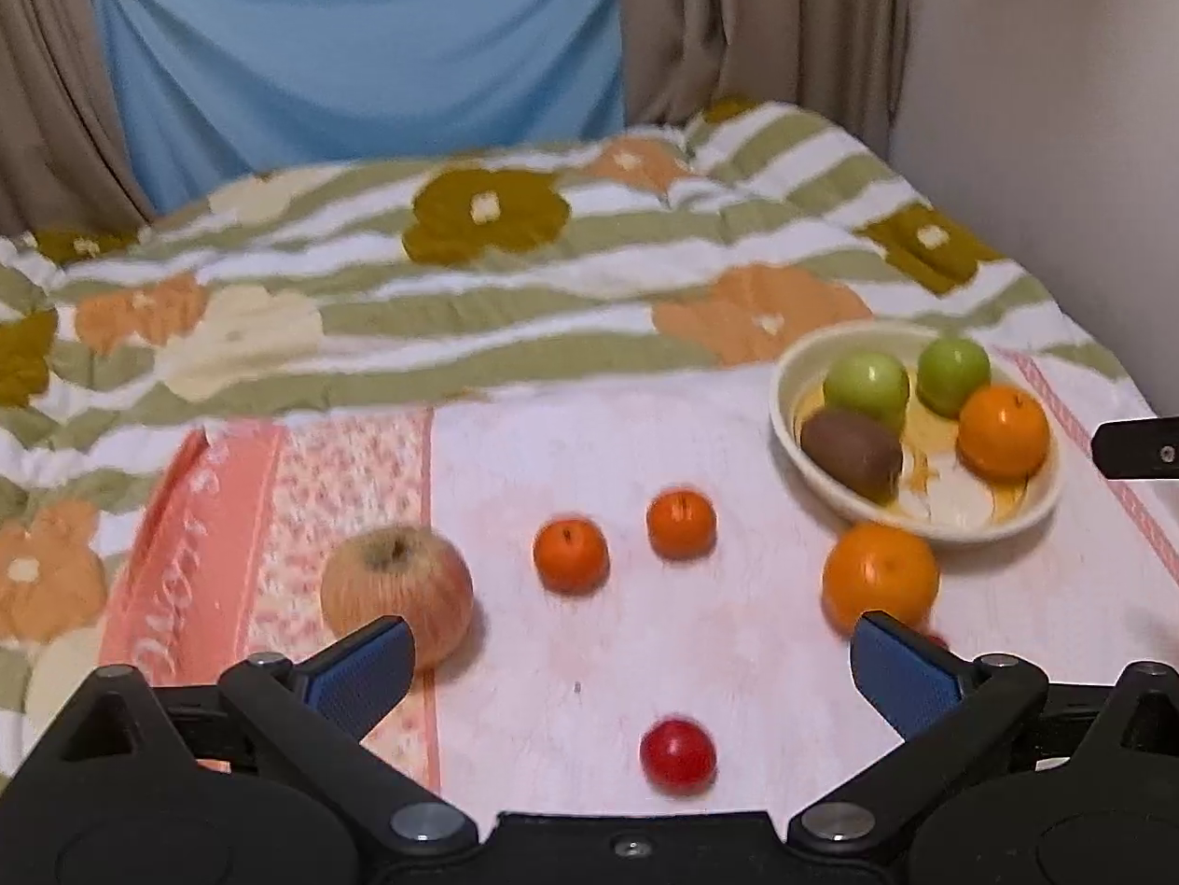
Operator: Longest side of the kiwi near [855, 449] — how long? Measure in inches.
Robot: Around 2.5 inches, longest side.
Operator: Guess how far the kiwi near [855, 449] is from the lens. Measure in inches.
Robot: Maybe 14.7 inches.
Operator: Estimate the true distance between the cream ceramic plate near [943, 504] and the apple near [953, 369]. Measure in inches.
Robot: My estimate is 3.8 inches.
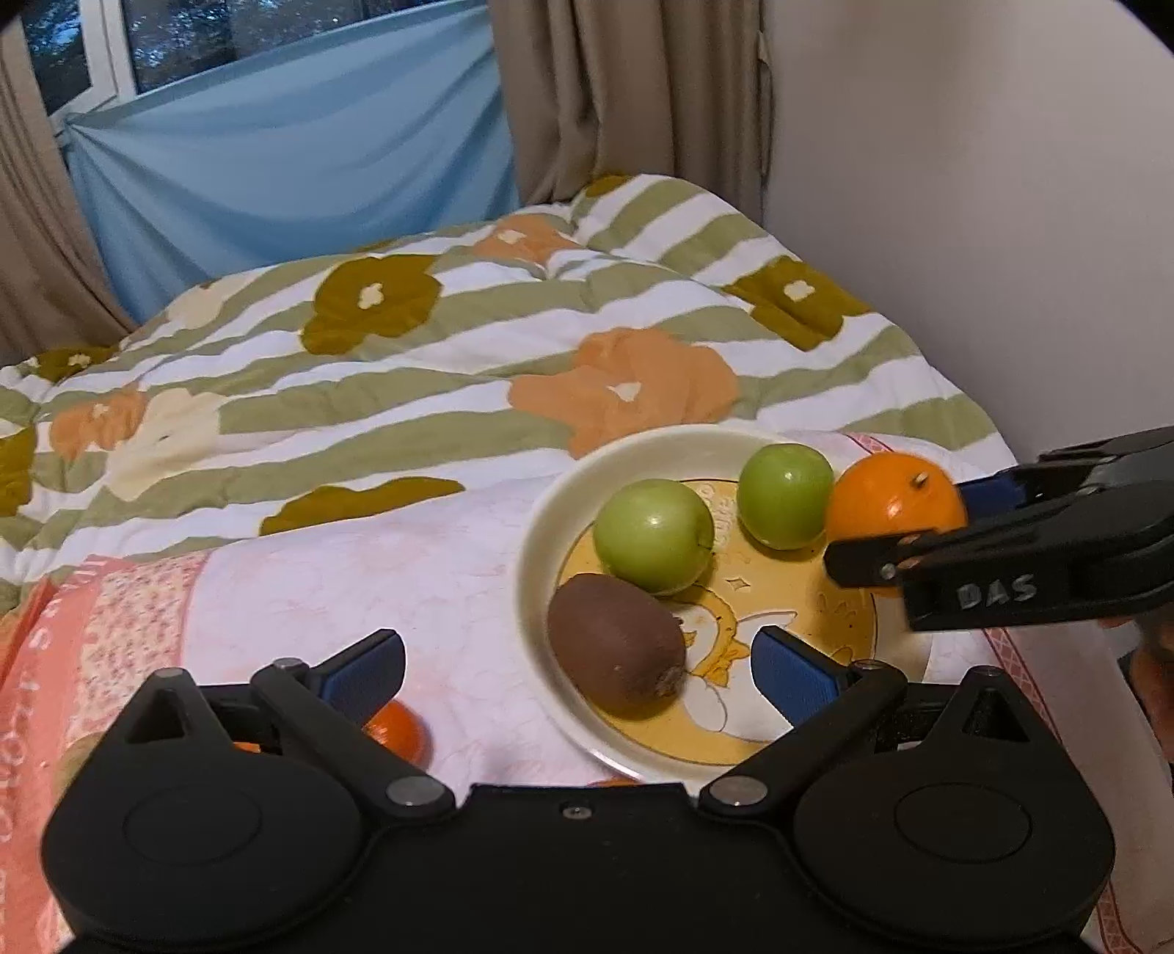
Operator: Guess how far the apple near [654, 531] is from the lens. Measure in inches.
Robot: Maybe 9.1 inches.
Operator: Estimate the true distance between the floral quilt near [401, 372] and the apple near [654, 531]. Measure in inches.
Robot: My estimate is 22.6 inches.
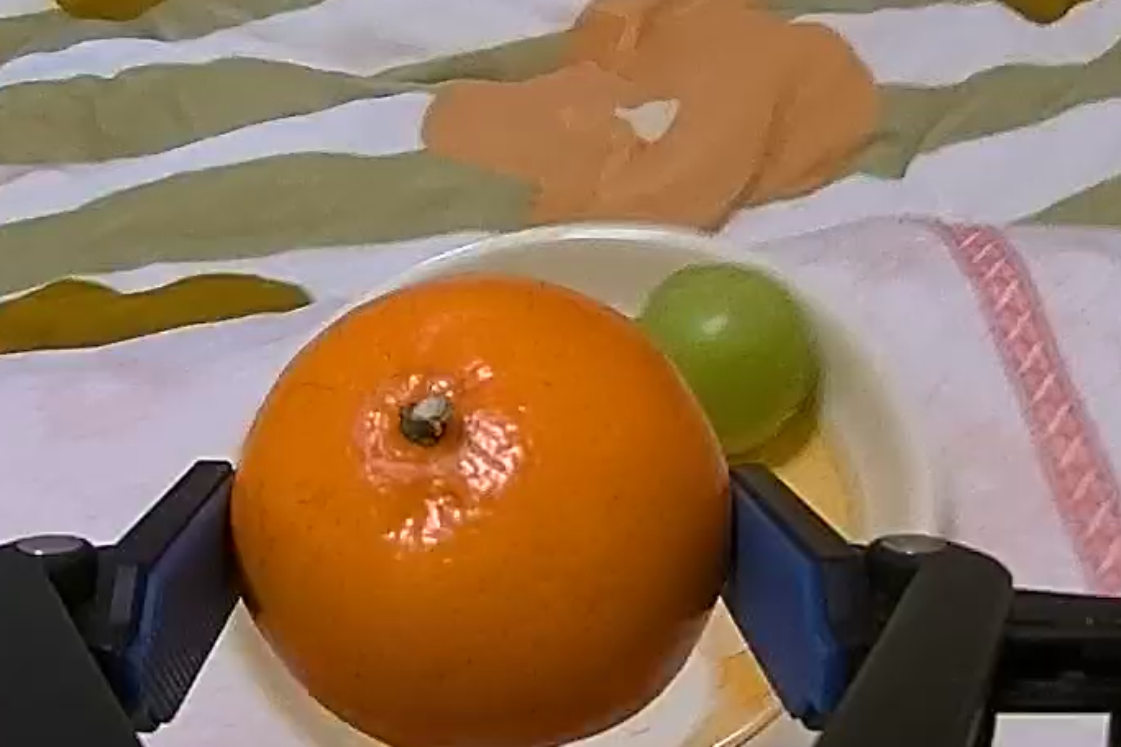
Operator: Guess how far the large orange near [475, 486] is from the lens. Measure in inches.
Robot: Maybe 4.4 inches.
